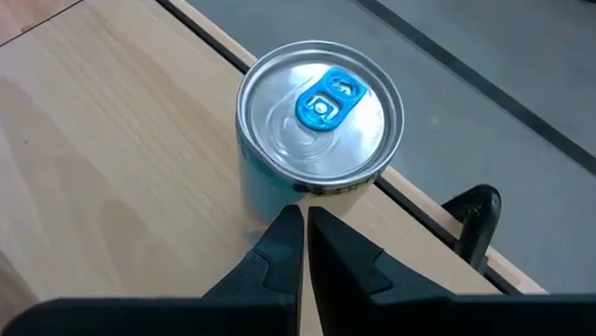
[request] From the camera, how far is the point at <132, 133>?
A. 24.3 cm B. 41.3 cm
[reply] A
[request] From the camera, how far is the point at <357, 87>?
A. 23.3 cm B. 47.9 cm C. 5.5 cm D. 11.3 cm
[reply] D
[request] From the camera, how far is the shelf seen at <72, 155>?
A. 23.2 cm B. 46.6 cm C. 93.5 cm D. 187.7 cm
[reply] A
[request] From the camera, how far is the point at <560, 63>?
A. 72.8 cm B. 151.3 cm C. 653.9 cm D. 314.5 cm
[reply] B
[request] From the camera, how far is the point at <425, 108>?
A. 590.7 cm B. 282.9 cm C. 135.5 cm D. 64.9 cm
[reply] C
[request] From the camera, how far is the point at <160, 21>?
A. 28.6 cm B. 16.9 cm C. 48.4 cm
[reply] A
